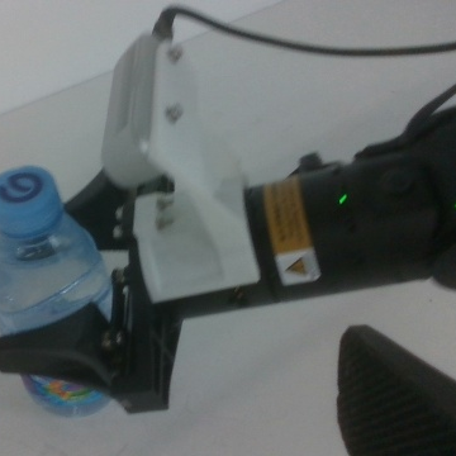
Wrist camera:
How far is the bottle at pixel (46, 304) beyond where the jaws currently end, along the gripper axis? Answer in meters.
about 0.139 meters

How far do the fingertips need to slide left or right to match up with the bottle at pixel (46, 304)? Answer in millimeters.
left by 53 millimeters

